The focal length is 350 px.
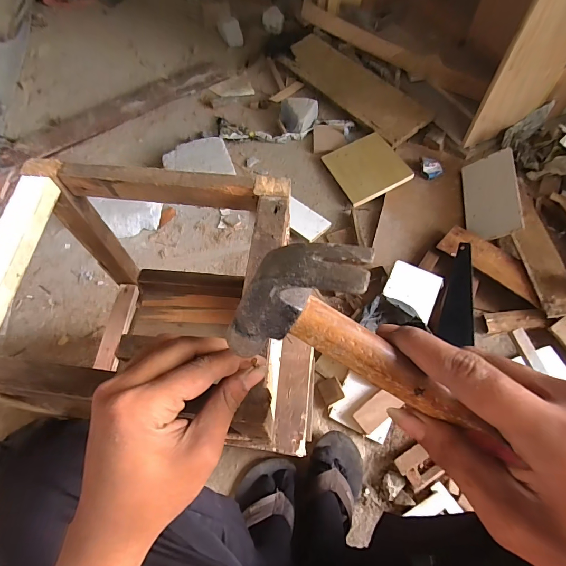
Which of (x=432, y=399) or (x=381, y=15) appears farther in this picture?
(x=381, y=15)

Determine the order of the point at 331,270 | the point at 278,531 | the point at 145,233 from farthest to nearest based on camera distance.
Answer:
the point at 145,233 > the point at 278,531 > the point at 331,270

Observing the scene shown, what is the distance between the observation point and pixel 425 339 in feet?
0.540

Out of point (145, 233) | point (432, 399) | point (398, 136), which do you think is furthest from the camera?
point (398, 136)

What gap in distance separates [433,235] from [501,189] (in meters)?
0.210

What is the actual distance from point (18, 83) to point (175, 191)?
1.570m

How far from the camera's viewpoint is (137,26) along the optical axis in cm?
160.5

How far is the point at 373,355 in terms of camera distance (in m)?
0.169

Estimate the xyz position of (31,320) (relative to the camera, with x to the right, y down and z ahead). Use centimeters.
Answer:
(-61.9, 9.2, 87.0)

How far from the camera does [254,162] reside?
45.02 inches

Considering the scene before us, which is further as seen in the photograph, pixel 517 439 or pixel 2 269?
pixel 2 269

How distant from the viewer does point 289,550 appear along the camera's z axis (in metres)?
0.584

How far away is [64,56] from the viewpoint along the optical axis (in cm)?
146.9

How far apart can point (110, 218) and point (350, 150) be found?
75.1cm

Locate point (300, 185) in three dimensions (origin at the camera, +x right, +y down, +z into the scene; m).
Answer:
(0.053, -0.305, 1.098)

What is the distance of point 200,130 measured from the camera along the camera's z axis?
1.236m

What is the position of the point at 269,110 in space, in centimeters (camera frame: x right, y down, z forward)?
(-5.0, -61.4, 125.6)

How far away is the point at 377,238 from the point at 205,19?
1373mm

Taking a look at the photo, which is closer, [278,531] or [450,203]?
[278,531]

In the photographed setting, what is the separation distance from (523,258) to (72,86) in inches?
65.47

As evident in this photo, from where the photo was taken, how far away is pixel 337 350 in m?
0.170

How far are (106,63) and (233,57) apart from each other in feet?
1.697

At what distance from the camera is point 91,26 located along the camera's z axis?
5.257 ft
